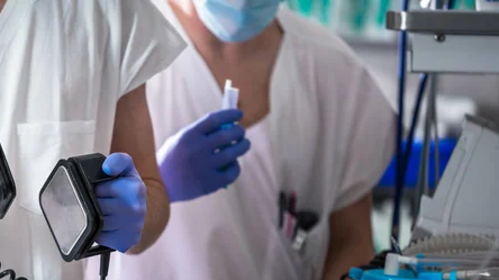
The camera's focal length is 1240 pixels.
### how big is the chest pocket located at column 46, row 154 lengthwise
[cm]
13 cm

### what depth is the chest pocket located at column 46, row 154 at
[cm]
165 cm

